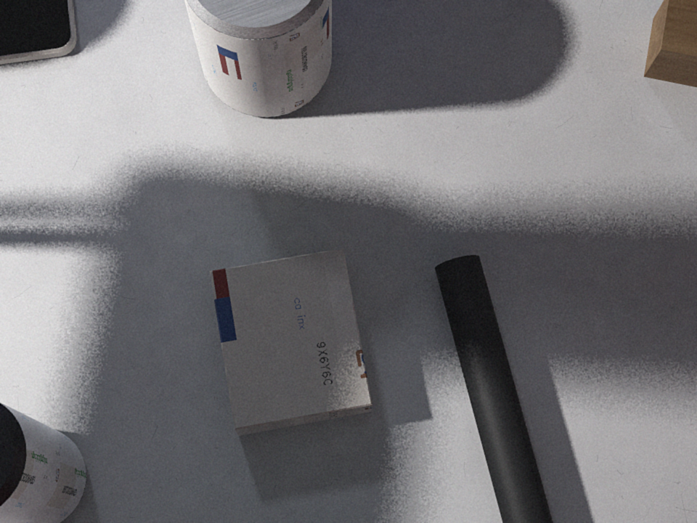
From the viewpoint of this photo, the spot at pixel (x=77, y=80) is 0.676 m away.
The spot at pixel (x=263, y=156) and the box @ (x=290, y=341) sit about 0.115 m from each other.
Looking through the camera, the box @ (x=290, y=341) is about 0.611 m away.
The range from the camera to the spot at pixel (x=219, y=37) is 0.577 m.
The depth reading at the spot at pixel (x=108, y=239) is 0.653 m.
